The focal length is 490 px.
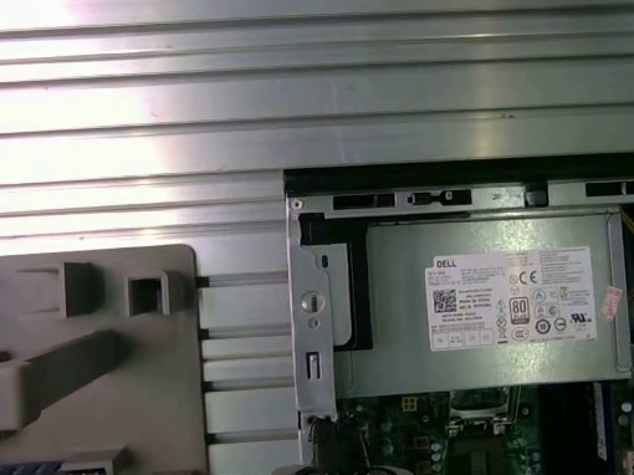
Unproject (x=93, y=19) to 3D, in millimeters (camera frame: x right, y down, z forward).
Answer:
(-175, -171, 383)

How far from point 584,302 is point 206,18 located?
333mm

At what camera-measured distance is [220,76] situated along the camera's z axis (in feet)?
1.26

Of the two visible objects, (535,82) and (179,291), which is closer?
(179,291)

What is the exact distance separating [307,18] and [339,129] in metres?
0.09

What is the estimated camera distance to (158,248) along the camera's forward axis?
1.214 feet

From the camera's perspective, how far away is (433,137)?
1.278ft

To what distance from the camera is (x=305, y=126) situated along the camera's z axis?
0.39 meters

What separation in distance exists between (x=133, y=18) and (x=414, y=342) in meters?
0.33

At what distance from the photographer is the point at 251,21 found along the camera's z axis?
38.8cm

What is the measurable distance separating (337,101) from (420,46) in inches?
3.16

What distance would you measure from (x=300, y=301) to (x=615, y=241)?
5.84 inches

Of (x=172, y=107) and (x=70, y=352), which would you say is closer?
(x=70, y=352)

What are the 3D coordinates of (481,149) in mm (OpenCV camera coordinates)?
(130, -69, 390)

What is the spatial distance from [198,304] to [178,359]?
0.04 meters

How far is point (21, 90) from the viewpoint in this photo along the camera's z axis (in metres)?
0.38

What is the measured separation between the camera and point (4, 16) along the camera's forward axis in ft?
1.25

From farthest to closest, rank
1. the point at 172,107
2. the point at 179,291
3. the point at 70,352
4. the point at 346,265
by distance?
the point at 172,107, the point at 179,291, the point at 70,352, the point at 346,265

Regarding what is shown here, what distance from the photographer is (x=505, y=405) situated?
0.36m

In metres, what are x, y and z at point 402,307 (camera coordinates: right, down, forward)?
(0.038, 0.032, 0.221)

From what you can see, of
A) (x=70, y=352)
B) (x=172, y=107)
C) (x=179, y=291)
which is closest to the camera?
(x=70, y=352)

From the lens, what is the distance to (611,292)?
0.23 meters

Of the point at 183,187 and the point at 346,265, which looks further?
the point at 183,187
